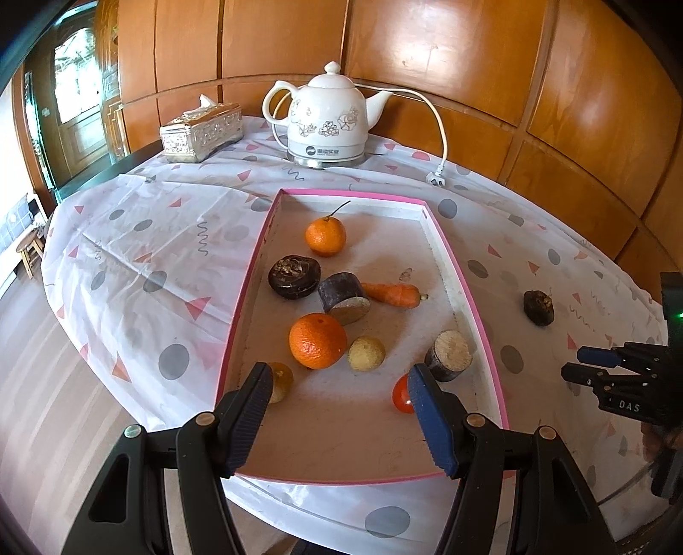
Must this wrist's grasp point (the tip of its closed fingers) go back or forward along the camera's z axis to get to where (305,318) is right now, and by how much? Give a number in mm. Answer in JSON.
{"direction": "forward", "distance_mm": 45}

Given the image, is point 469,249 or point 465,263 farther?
point 469,249

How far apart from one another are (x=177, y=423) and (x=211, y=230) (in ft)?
0.731

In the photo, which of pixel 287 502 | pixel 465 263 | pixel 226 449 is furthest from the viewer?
pixel 465 263

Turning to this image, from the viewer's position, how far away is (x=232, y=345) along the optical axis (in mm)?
164

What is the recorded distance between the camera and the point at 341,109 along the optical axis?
1.136 feet

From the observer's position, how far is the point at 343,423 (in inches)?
6.35

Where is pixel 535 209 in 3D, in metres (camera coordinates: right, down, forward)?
(0.408, -0.182, 0.411)

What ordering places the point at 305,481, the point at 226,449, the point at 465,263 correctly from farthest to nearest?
the point at 465,263, the point at 305,481, the point at 226,449

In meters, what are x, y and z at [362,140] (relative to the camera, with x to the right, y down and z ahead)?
(0.041, -0.281, 0.410)

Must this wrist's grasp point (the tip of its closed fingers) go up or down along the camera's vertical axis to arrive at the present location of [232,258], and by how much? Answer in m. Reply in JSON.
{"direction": "up", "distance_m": 0.075}

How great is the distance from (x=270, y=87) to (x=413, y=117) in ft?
1.189

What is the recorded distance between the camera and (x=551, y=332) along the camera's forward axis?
23.9cm

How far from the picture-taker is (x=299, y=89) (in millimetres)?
353

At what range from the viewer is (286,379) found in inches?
6.26

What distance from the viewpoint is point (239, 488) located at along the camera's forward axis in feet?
0.465

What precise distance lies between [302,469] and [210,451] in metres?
0.101

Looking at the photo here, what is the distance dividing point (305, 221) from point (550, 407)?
336mm

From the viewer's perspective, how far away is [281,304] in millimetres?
220

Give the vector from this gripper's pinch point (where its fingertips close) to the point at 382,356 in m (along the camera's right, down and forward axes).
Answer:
(0.030, 0.006, 0.047)

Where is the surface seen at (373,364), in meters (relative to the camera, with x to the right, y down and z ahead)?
(0.023, 0.046, 0.175)

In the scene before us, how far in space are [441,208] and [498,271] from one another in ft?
0.410

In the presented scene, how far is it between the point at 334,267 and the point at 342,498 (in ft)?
0.656

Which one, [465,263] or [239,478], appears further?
[465,263]

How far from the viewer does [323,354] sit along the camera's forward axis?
0.541 feet

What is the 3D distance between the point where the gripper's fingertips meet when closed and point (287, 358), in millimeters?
71

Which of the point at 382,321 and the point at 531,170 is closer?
the point at 382,321
